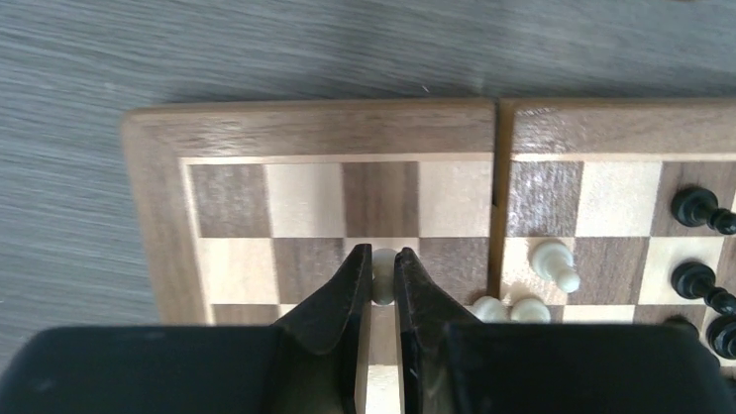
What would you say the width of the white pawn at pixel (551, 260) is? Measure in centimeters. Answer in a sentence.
Measured across, the white pawn at pixel (551, 260) comes to 2 centimeters.
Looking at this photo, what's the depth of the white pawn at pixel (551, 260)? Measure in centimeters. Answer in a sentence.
The distance between the lens and the white pawn at pixel (551, 260) is 16 centimeters.
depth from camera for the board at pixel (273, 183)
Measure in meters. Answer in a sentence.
The camera sees the board at pixel (273, 183) at a depth of 0.17 meters.
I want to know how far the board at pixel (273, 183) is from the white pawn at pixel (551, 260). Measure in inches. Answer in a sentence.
From the board at pixel (273, 183) to the white pawn at pixel (551, 260) it is 4 inches.
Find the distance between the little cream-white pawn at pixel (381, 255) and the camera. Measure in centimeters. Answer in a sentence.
The little cream-white pawn at pixel (381, 255) is at a depth of 13 centimeters.
